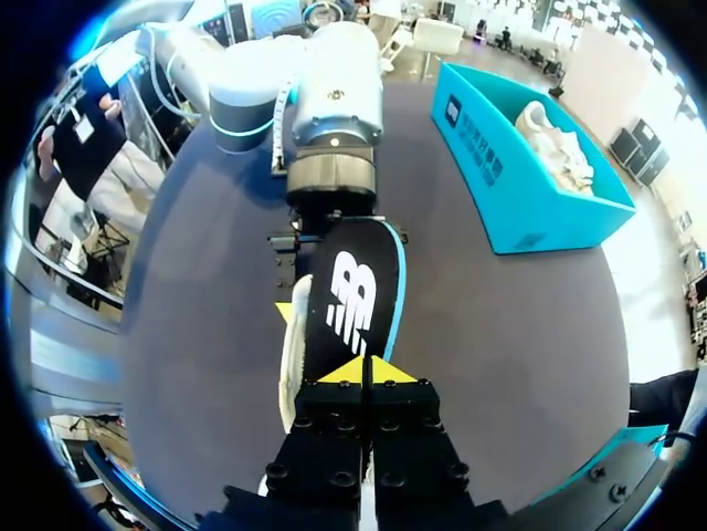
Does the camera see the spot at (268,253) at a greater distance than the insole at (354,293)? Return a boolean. True
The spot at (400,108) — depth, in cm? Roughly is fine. Approximately 44 cm.
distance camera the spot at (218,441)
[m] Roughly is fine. Approximately 0.19 m.
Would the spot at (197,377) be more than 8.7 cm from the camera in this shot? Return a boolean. True
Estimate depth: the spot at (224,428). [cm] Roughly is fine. Approximately 20 cm.
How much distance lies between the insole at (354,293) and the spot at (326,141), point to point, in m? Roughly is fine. Approximately 0.15 m.
